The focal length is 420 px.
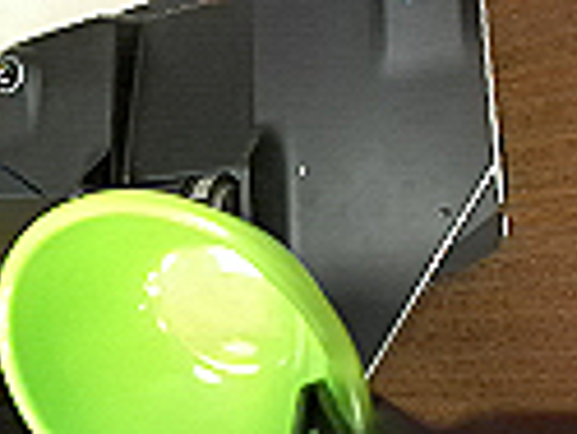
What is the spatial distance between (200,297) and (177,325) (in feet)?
0.052

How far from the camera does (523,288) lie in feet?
2.003

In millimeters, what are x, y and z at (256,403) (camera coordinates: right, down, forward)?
(-12, 72, 159)

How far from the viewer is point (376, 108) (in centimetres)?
41.3

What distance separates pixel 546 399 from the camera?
0.603 m

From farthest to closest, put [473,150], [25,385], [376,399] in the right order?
1. [473,150]
2. [25,385]
3. [376,399]

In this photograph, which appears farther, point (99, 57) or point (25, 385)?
point (99, 57)

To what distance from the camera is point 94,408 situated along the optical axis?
0.150 meters

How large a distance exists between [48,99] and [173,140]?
0.198 metres

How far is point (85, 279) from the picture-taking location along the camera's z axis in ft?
0.494

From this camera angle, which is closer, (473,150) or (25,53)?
(473,150)

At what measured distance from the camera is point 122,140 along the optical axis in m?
0.524

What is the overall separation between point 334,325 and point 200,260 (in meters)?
0.068

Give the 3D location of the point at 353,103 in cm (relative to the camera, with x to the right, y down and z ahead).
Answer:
(6.4, -11.3, 41.9)

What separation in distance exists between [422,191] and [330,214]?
0.292 feet

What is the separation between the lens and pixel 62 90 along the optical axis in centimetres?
54.5

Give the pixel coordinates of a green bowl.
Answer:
[173, 325]

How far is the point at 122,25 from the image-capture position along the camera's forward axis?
542mm
